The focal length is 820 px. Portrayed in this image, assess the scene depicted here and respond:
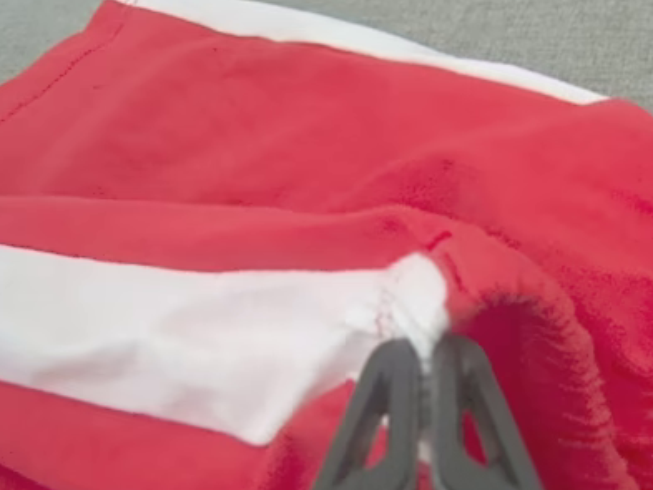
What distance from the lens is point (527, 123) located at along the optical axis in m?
0.209

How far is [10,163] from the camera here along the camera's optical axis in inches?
11.77

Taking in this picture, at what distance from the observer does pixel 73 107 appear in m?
0.308

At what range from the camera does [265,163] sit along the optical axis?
0.256 m

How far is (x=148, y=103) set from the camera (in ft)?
0.959

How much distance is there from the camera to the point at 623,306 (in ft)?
0.505

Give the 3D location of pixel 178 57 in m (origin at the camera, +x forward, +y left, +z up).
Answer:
(0.304, 0.050, 0.065)

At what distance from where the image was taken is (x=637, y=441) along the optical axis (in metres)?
0.140

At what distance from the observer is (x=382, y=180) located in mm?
214

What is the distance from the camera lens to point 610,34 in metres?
0.244
